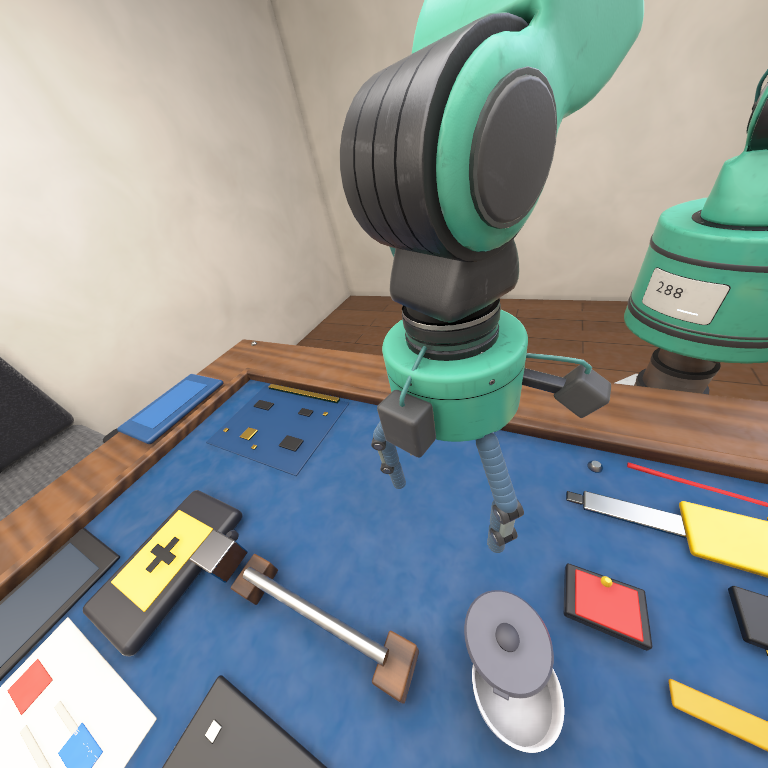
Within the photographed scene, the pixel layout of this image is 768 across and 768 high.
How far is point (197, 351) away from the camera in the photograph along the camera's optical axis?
1912 mm

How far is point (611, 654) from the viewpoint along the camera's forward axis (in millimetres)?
368

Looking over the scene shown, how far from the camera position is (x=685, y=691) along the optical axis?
33.0 cm

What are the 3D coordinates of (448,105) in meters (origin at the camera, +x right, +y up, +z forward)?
(0.022, 0.095, 0.101)

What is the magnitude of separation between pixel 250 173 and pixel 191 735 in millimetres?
2628

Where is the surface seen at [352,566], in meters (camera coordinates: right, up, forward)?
(-0.053, -0.307, 0.499)

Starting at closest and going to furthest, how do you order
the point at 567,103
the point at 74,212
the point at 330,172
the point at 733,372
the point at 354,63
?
1. the point at 567,103
2. the point at 74,212
3. the point at 733,372
4. the point at 354,63
5. the point at 330,172

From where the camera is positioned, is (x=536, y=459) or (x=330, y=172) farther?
(x=330, y=172)

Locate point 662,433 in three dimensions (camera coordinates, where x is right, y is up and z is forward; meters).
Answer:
(0.550, -0.098, 0.586)

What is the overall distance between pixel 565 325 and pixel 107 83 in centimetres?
287.6

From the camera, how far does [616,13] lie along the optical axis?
12.2 centimetres

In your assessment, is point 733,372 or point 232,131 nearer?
point 733,372

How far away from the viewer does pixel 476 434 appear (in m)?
0.204

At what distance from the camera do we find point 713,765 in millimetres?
298

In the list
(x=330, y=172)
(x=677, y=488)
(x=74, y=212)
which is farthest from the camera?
(x=330, y=172)

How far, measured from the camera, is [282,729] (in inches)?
14.43

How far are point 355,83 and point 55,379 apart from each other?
8.456 ft

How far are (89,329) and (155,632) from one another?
1.573 m

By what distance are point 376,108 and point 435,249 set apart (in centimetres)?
6.0

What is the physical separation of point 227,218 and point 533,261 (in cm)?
224.8

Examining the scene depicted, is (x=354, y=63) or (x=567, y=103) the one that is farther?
(x=354, y=63)

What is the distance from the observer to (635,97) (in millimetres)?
1621

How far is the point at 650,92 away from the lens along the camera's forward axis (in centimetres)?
159.0
